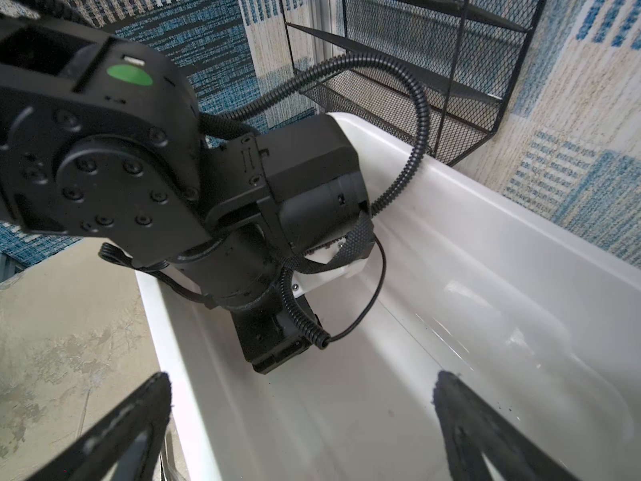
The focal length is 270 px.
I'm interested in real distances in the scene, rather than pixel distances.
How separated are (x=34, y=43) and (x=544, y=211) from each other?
0.514m

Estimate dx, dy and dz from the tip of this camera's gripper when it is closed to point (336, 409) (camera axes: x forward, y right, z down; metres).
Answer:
(0.182, 0.023, 0.110)

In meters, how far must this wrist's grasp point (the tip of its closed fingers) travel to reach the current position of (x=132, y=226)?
0.087

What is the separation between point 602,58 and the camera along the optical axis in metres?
0.287

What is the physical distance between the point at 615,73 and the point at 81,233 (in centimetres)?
45.2

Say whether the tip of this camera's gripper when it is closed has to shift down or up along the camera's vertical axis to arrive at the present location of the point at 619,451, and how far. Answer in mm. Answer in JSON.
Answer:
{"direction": "down", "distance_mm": 68}

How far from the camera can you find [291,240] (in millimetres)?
149

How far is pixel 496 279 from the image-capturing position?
0.712ft

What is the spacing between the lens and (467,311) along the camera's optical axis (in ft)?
0.848

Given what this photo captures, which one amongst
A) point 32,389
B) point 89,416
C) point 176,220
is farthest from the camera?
point 32,389

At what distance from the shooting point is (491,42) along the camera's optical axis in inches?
13.65

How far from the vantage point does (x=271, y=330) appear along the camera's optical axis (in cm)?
21.9

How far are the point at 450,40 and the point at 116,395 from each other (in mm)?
606

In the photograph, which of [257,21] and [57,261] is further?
[257,21]

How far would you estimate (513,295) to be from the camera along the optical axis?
21.1 centimetres

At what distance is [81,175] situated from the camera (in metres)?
0.083

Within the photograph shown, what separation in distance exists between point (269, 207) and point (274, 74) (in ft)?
1.807

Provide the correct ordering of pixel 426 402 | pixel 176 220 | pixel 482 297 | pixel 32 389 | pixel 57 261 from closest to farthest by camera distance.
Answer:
pixel 176 220, pixel 482 297, pixel 426 402, pixel 32 389, pixel 57 261

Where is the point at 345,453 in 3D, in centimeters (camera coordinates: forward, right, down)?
(25.5, 2.2, 18.5)

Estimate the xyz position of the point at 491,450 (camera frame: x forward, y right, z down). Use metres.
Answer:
(0.071, 0.043, 0.049)

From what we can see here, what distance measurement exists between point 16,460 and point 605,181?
71.7 cm

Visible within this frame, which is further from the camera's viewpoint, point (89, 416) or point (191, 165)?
point (89, 416)

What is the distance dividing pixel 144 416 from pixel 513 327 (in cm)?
25.1

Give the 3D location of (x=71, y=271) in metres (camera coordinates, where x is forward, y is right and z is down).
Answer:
(0.425, -0.415, 0.048)

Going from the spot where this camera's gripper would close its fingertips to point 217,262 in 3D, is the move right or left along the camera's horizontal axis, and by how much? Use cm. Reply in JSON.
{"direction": "left", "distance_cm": 4.8}

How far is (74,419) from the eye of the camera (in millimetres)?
294

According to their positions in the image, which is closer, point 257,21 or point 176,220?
point 176,220
